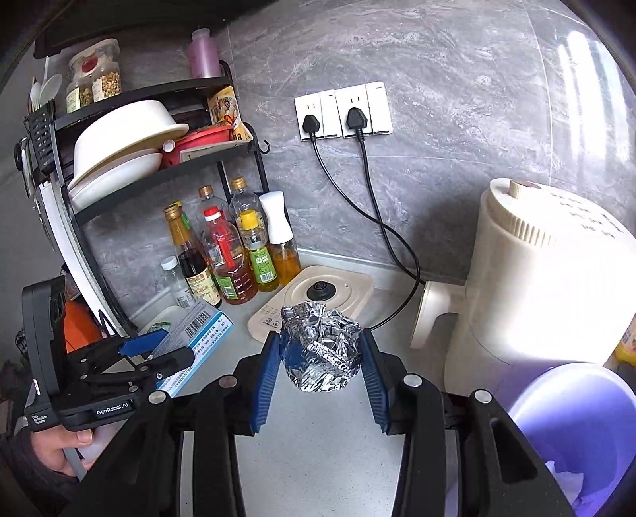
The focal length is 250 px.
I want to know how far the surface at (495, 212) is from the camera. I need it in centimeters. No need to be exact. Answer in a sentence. I'd estimate 16 cm.
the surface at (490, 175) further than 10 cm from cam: yes
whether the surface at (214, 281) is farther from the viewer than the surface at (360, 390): yes
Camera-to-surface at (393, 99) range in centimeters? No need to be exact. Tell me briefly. Approximately 29 cm.
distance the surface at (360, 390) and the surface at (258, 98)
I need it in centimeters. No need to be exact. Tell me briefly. Roughly 58 cm in a straight line.
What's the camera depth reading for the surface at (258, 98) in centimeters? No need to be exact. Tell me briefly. Maybe 41 cm.
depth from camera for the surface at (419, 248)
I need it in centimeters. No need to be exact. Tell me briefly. 42 cm or so.
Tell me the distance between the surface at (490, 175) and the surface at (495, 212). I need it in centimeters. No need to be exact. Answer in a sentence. I'd say 19 cm.
